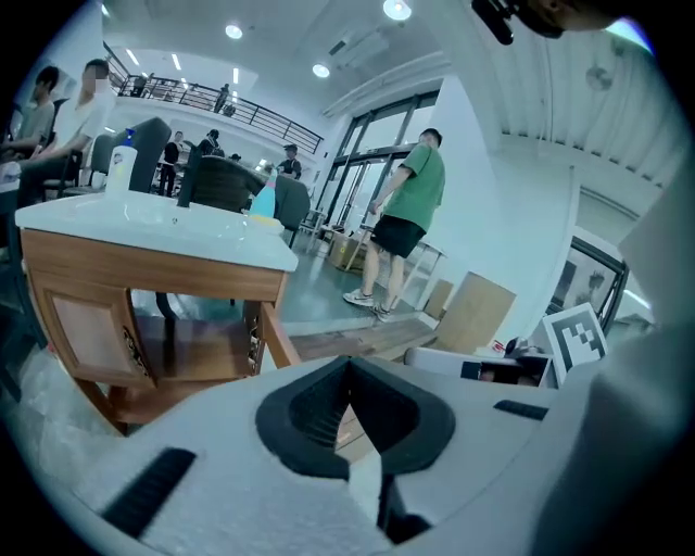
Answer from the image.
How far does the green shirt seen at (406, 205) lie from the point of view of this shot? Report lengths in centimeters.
108.9
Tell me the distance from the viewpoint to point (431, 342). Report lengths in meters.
1.535
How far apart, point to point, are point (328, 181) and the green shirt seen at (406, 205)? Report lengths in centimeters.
483.3
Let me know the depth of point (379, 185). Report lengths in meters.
3.367
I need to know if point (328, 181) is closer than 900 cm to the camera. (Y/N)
Y.
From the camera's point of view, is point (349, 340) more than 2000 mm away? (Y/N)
N.
